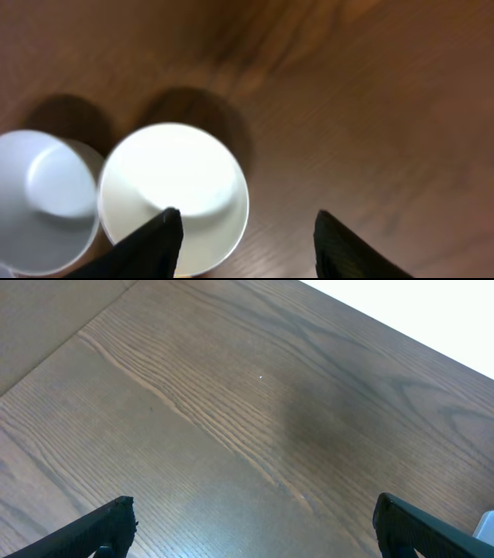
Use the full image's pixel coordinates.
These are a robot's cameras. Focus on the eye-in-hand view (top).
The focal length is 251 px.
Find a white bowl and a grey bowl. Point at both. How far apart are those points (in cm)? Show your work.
White bowl: at (174, 181), depth ≈ 24.0 cm
Grey bowl: at (46, 196), depth ≈ 25.3 cm
Difference in the image plane ≈ 13.5 cm
Depth difference = 25.3 − 24.0 = 1.3 cm
Total distance = √(difference in the image plane² + depth difference²) = √(13.5² + 1.3²) = 13.6 cm
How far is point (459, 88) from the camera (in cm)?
21.5
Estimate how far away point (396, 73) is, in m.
0.218
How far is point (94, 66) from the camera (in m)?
0.242
